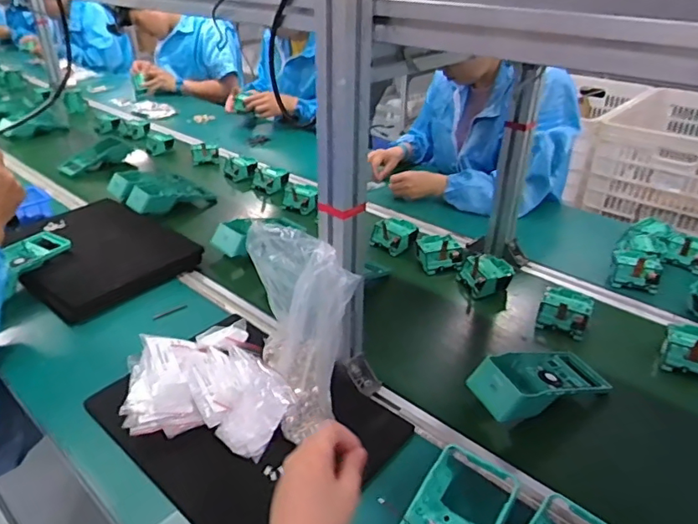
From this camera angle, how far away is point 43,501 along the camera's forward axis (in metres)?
1.241

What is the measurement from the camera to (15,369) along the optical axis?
0.744 m

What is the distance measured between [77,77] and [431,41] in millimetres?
2246

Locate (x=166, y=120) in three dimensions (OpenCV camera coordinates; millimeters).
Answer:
(-621, -481, 1763)

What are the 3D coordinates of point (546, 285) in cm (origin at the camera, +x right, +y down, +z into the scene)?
(33.4, 3.9, 88.0)

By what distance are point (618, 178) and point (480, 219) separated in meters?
0.675

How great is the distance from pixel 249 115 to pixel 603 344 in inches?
50.92

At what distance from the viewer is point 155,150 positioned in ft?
4.843

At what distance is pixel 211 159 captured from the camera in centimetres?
141.4

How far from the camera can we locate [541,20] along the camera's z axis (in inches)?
16.78

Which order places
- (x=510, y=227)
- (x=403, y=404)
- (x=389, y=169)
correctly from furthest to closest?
(x=389, y=169) → (x=510, y=227) → (x=403, y=404)

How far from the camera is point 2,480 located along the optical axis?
121.8 centimetres

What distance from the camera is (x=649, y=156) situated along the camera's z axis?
1.426m

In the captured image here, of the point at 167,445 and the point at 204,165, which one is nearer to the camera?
the point at 167,445

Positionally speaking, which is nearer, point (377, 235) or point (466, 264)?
point (466, 264)

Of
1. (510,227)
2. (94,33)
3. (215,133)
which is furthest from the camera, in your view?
(94,33)

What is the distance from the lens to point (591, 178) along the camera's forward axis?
157.2cm

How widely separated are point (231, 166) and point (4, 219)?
2.012 feet

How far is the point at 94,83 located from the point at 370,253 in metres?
1.714

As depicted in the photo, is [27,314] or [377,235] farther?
[377,235]

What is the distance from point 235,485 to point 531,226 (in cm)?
81.6

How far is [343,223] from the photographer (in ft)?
1.928

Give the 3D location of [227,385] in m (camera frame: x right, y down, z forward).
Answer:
(-0.146, 0.148, 0.624)
